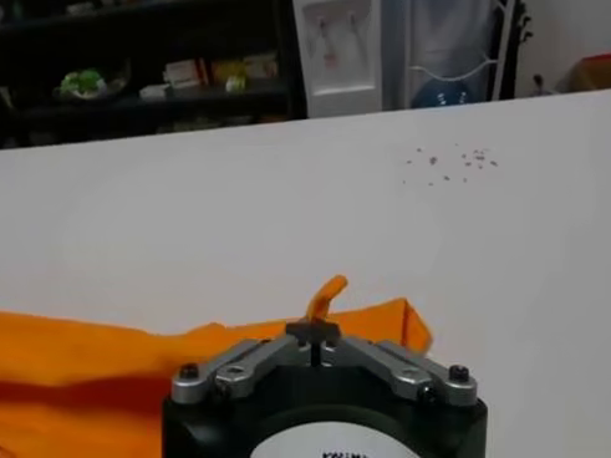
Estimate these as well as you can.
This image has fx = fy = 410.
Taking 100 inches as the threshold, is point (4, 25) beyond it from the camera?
No
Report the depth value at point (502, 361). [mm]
Approximately 309 millimeters
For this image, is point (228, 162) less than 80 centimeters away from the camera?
Yes
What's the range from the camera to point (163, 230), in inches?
Approximately 19.4 inches
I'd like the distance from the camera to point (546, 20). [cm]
Approximately 167.7 centimeters
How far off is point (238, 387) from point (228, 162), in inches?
Approximately 19.2 inches
